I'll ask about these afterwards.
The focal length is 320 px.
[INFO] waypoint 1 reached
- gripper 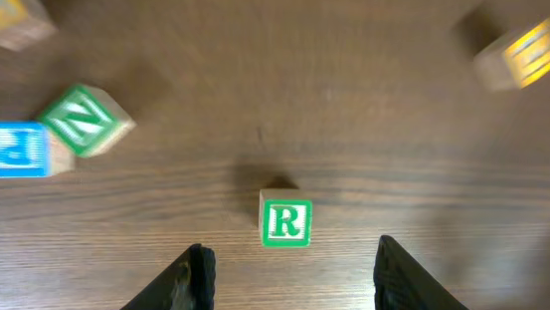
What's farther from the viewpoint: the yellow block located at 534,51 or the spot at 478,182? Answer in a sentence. When the yellow block located at 534,51 and the spot at 478,182 are compared by camera distance, the farther is the spot at 478,182.
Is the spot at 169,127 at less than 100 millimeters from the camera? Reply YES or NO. NO.
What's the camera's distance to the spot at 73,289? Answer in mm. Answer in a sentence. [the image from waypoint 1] Along the camera's viewing axis, the spot at 73,289 is 220 millimeters out.
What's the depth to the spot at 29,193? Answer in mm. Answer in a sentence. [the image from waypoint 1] The estimated depth of the spot at 29,193 from the camera is 210 millimeters.
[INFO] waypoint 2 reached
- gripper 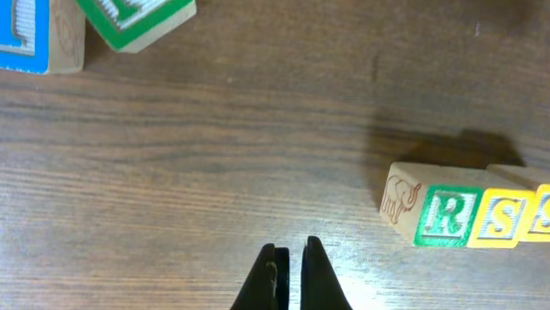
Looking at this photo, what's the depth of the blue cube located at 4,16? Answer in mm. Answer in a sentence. The range from the camera to the blue cube located at 4,16 is 91 millimeters.
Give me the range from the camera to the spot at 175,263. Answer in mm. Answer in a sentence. As far as I can tell, the spot at 175,263 is 156 millimeters from the camera.
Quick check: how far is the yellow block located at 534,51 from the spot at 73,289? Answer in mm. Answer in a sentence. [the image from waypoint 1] The estimated distance from the spot at 73,289 to the yellow block located at 534,51 is 350 millimeters.
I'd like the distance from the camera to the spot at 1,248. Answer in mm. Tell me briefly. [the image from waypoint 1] The spot at 1,248 is at a depth of 212 millimeters.
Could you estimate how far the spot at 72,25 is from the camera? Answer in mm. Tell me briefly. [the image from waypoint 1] The scene depth at the spot at 72,25 is 203 millimeters.
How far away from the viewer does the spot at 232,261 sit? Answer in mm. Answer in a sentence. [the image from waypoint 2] Along the camera's viewing axis, the spot at 232,261 is 162 millimeters out.
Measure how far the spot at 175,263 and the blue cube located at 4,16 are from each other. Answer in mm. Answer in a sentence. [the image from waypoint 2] The real-world distance between the spot at 175,263 and the blue cube located at 4,16 is approximately 115 millimeters.
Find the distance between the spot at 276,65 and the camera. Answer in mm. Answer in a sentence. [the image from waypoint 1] The spot at 276,65 has a depth from the camera of 221 millimeters.
